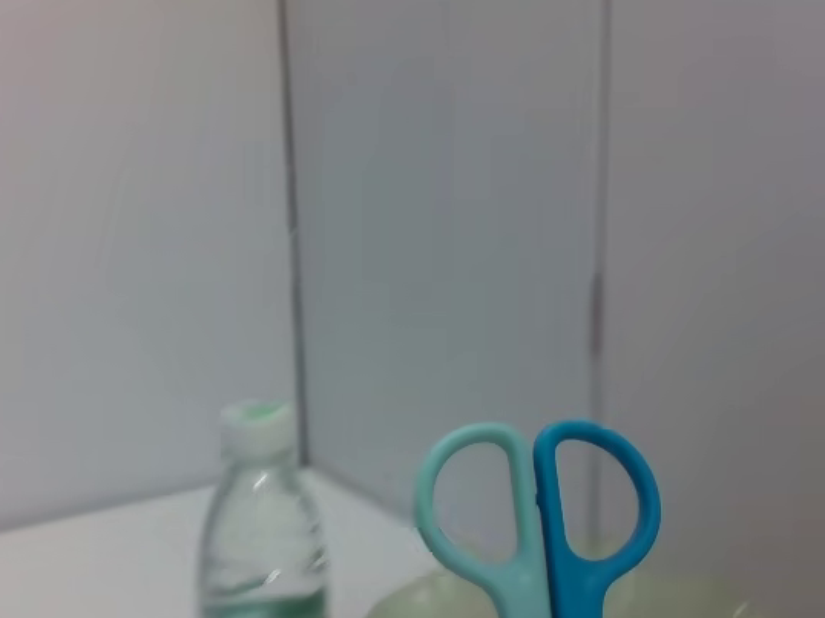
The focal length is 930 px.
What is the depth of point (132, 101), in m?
0.806
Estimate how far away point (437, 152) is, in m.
0.664
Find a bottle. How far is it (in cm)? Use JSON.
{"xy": [264, 558], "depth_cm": 40.7}
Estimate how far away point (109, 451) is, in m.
0.852
